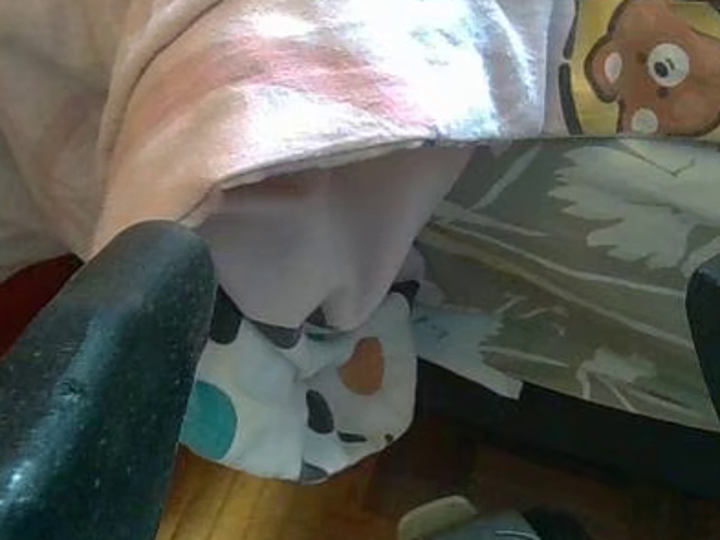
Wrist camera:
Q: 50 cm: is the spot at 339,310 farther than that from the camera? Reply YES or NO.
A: NO
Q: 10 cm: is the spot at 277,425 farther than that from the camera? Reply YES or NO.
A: YES
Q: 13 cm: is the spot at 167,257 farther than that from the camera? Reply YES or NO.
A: NO
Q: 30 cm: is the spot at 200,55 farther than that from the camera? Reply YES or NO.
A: NO
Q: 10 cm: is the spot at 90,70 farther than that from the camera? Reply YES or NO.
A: YES
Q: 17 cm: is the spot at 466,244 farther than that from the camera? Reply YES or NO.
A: YES
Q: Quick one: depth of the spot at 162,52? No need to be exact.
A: roughly 15 cm
